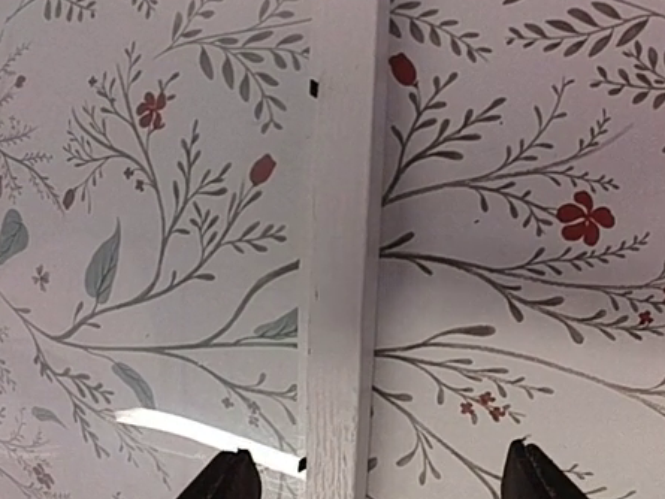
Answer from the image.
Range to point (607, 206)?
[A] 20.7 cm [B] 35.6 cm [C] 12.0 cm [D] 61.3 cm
[C] 12.0 cm
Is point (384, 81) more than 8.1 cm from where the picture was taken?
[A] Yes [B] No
[A] Yes
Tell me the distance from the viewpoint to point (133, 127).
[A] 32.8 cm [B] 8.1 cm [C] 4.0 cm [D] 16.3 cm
[D] 16.3 cm
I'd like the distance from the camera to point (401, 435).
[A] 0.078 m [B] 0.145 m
[B] 0.145 m
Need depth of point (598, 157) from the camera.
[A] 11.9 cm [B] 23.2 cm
[A] 11.9 cm
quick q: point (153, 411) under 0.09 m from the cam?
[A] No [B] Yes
[A] No
